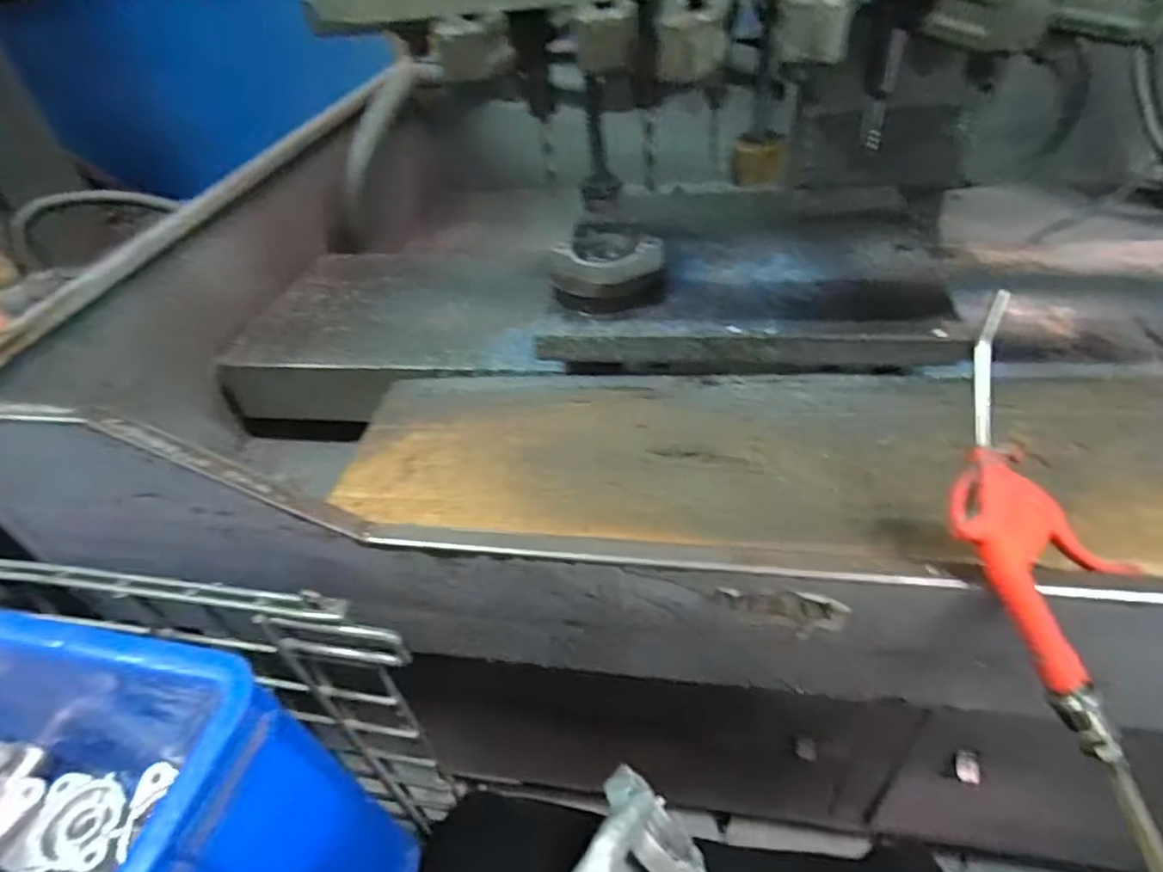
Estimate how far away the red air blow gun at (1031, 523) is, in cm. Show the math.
Opposite edges: (999, 291), (1114, 761)
Physical size ≈ 26.6 cm
Apparent size = √((1114 − 999)² + (761 − 291)²) = 484 px
Focal length ≈ 640 px
Distance from the camera = focal length × physical size ÷ apparent size = 640 × 26.6 ÷ 484 = 35.2 cm
